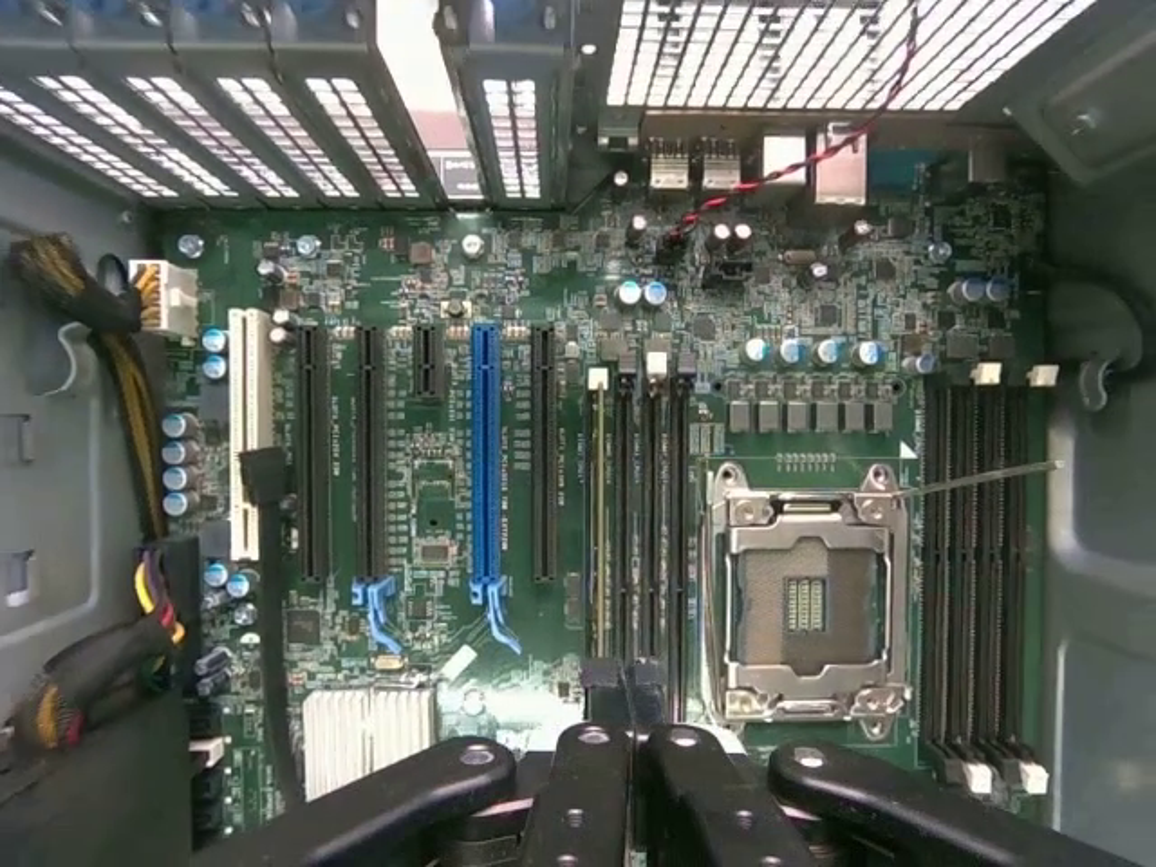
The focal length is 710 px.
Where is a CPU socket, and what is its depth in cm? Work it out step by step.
Position in the image: (808, 564)
Opposite edges: (808, 492), (808, 719)
Size in the image = 719 - 492 = 227 px
True size ~ 8.3 cm
Depth = focal length * true size / size in the image = 710 * 8.3 / 227 = 26.0 cm
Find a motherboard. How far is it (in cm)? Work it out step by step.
Position in the image: (611, 428)
Opposite edges: (167, 506), (1040, 480)
Size in the image = sqrt((1040 - 167)**2 + (506 - 480)**2) = 873 px
True size ~ 31.8 cm
Depth = focal length * true size / size in the image = 710 * 31.8 / 873 = 25.9 cm
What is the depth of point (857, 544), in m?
0.257
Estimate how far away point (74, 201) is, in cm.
21.7
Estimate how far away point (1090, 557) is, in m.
0.249
